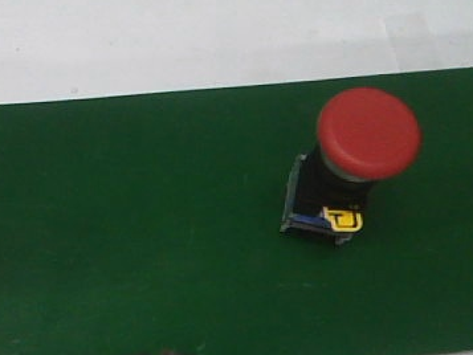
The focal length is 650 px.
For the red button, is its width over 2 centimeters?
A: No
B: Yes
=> B
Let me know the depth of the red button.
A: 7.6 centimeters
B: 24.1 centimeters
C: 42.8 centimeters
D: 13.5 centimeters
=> B
